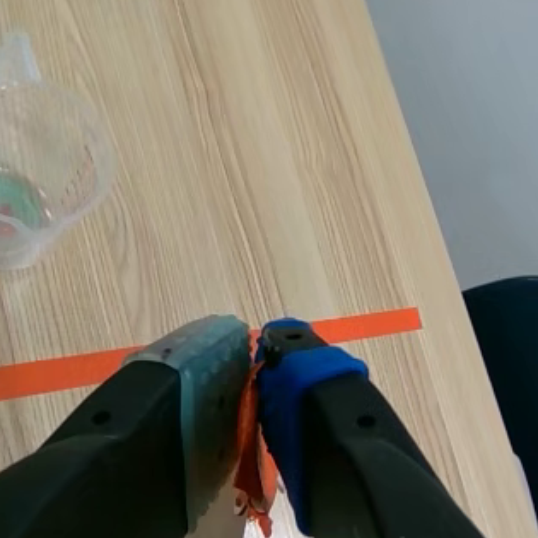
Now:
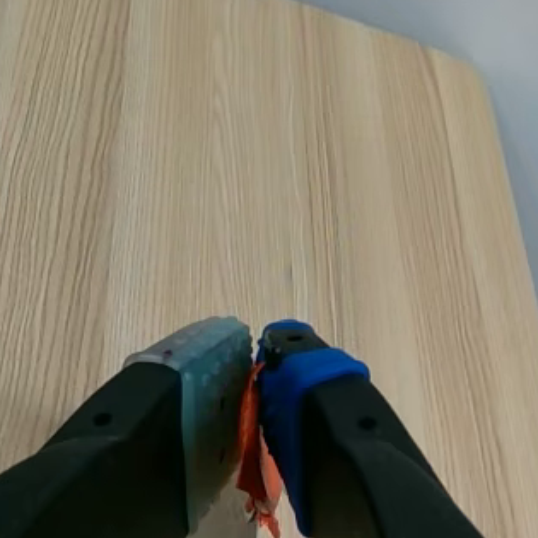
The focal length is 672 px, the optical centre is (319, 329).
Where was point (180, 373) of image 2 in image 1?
on the gripper
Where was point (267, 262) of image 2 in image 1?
out of view
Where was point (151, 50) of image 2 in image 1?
out of view
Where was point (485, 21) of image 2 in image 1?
out of view
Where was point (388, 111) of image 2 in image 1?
out of view
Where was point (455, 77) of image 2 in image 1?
out of view
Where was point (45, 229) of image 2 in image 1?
out of view
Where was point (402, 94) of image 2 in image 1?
out of view
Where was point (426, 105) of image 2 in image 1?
out of view
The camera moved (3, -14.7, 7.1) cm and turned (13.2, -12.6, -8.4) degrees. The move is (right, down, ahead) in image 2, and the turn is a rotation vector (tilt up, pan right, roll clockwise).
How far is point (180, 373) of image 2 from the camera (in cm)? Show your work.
In image 1: it moves with the camera, so can't triangulate
Estimated depth ≈ 10.2 cm
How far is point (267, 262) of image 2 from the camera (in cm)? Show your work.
In image 1: out of view, so can't triangulate
Estimated depth ≈ 52.2 cm
